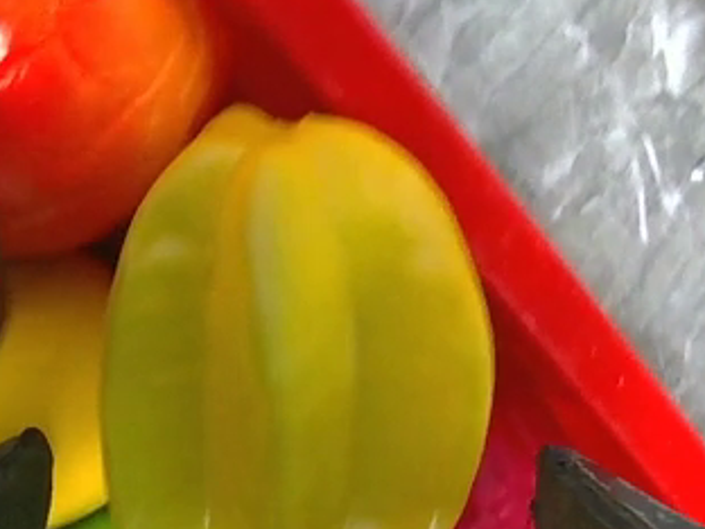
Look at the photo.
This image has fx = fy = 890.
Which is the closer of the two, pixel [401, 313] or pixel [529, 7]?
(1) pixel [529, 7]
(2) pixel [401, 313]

(2) pixel [401, 313]

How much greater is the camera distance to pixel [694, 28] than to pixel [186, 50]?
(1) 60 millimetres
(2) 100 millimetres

(2) 100 millimetres

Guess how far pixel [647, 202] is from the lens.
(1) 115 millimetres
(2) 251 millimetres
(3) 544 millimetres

(2) 251 millimetres

